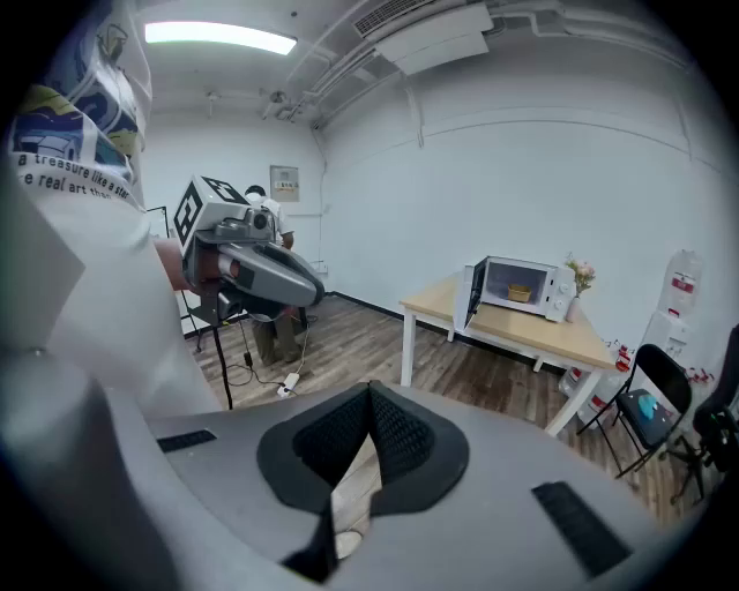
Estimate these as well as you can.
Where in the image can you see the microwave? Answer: 520,286
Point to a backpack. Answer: I can't answer that: there isn't a backpack in the photo.
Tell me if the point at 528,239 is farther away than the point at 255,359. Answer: no
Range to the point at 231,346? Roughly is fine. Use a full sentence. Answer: The estimated depth of the point at 231,346 from the camera is 5 feet.
